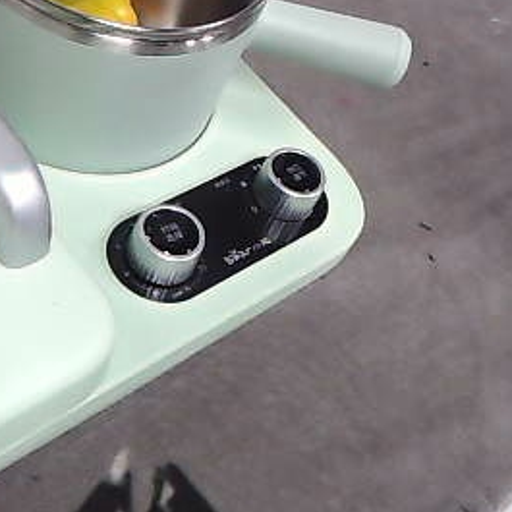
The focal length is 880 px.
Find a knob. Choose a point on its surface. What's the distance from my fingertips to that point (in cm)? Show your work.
Where the fingertips would meet: pixel (151, 495), depth ≈ 12.3 cm
Knob: pixel (165, 236), depth ≈ 39.4 cm
Ahead = object depth - fingertip depth = 39.4 - 12.3 = 27.1 cm
Right of the fingertips ≈ 0.9 cm
Down from the fingertips ≈ -5.1 cm
Distance = √(ahead² + right² + down²) = √(27.1² + 0.9² + (-5.1)²) = 27.6 cm
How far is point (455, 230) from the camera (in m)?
0.558
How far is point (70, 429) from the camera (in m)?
0.413
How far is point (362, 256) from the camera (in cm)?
52.4
